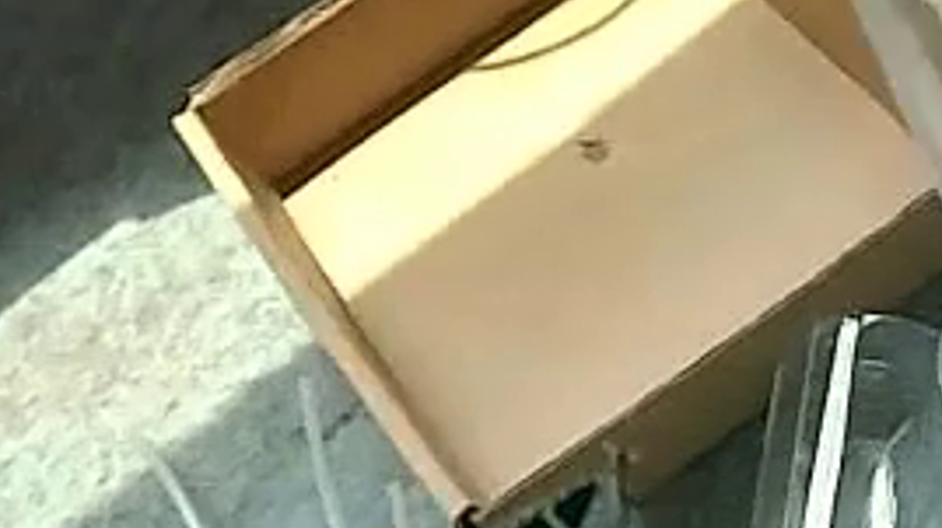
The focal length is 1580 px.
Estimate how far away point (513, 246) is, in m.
0.391
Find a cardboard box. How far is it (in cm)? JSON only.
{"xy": [576, 152], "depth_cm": 40.1}
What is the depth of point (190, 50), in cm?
45.2
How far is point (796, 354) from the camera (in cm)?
35.5
